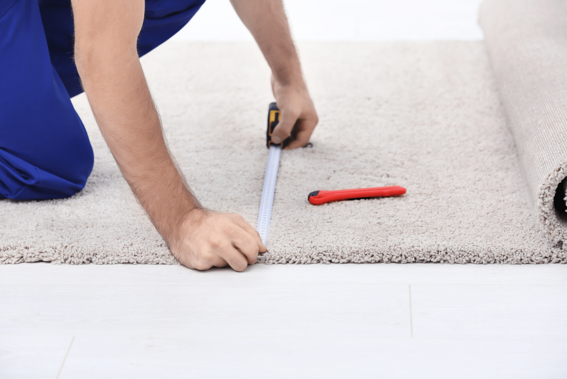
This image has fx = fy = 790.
From the camera, how far is the tape measure?
Options: 3ft | 4ft
4ft
Estimate the distance from the camera to the red utility knife handle.
Options: 1ft | 4ft | 2ft
4ft
